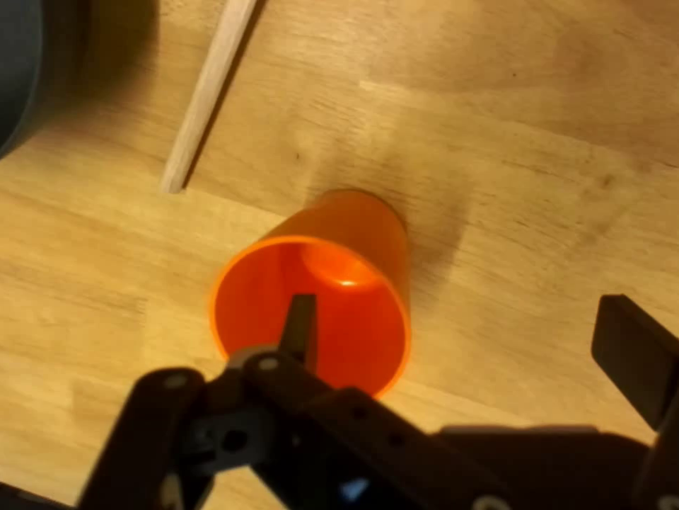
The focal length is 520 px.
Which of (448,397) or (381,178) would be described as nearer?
(381,178)

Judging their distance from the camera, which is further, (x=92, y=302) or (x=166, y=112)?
(x=92, y=302)

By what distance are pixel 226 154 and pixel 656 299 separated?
8.74 inches

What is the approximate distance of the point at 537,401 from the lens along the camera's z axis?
28.4cm

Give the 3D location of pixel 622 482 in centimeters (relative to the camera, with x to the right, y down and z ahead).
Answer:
(4.5, 3.6, 8.1)

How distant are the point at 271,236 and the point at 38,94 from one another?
10.9 cm

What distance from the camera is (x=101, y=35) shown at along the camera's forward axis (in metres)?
0.252

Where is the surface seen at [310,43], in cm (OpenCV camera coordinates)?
(-1.2, -9.3, 23.1)

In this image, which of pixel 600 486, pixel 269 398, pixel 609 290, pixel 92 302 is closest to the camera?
pixel 600 486

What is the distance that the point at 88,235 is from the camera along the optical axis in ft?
0.998

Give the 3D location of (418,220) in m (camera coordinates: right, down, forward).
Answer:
(0.039, -0.017, 0.255)

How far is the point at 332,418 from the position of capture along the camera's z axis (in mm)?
89

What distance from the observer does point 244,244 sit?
28.4 cm

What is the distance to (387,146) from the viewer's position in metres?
0.242

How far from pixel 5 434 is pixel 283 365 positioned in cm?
39.0

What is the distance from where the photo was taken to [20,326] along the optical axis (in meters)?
0.349

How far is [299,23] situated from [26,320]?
26.2 cm

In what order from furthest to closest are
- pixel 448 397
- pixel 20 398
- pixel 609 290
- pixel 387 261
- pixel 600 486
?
pixel 20 398
pixel 448 397
pixel 609 290
pixel 387 261
pixel 600 486

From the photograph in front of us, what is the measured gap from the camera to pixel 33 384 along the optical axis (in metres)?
0.370

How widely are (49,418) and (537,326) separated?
0.342 m

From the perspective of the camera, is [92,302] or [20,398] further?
[20,398]

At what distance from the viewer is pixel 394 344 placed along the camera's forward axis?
0.651 feet

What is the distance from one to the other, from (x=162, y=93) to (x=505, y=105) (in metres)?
0.162
